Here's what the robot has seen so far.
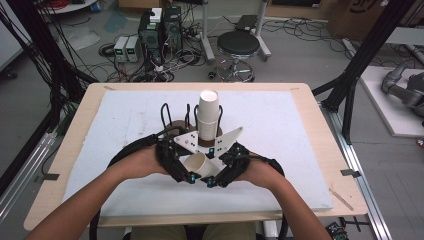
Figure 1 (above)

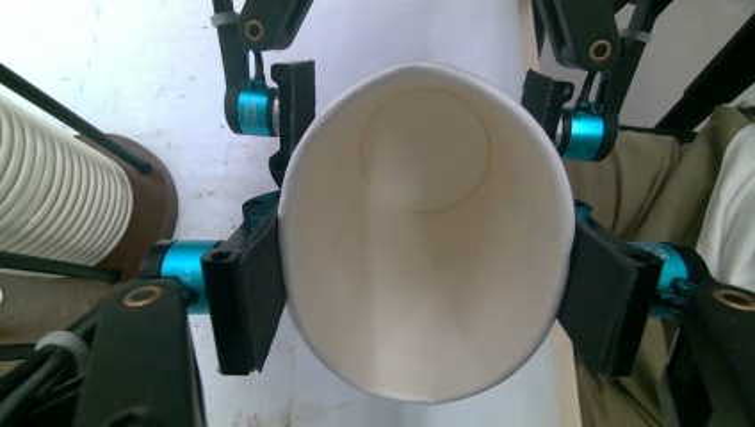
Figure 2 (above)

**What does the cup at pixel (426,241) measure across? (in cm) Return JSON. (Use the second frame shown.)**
{"result_cm": 6.2}

